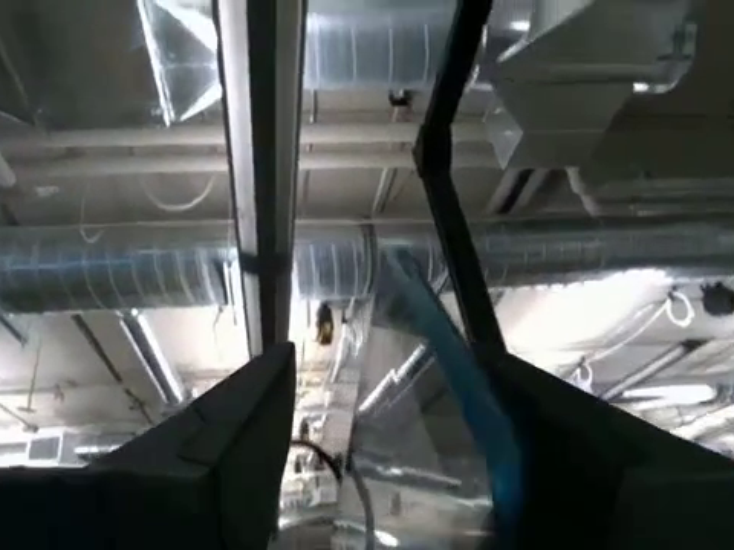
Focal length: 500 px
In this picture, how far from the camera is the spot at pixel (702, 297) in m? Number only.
3.65

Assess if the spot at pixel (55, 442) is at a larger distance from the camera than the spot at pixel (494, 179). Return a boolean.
true

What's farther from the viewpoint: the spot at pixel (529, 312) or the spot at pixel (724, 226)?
spot at pixel (529, 312)

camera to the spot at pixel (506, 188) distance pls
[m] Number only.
2.63

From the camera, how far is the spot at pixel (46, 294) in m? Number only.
2.17

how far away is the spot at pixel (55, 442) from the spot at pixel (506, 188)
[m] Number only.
3.83

